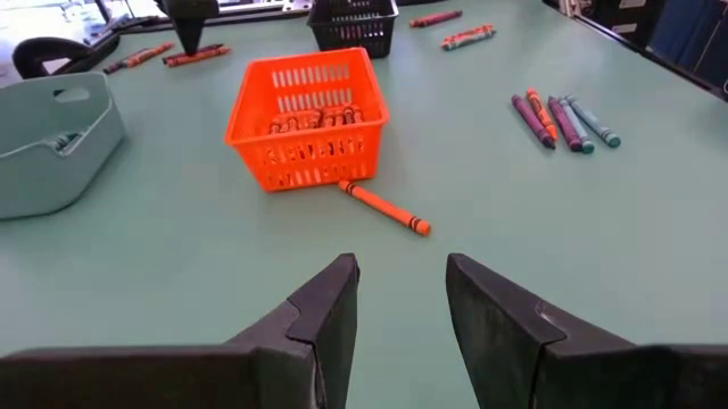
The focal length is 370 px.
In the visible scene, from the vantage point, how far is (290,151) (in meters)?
0.289

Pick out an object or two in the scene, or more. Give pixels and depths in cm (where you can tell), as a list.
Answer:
- lone orange crayon (387, 209): 31.0 cm
- orange basket (304, 123)

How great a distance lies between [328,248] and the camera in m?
0.296

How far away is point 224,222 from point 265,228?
4.3 cm

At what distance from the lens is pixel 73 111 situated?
0.401m

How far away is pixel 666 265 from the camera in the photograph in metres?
0.263

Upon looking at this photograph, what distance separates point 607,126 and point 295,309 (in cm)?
44.7

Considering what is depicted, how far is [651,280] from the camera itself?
9.96 inches

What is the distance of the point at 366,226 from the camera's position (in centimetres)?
31.3

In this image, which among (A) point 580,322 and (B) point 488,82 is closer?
(A) point 580,322

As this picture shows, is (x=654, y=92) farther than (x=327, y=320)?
Yes

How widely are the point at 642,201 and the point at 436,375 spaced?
24.7 cm

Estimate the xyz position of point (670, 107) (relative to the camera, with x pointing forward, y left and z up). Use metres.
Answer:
(0.426, -0.354, 0.118)

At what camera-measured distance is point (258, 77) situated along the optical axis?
37.5 cm

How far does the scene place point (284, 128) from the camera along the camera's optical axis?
0.384m

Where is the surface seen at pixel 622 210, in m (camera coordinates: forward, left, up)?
(0.310, -0.217, -0.002)

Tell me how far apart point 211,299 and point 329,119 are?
0.714 feet

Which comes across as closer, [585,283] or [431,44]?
[585,283]
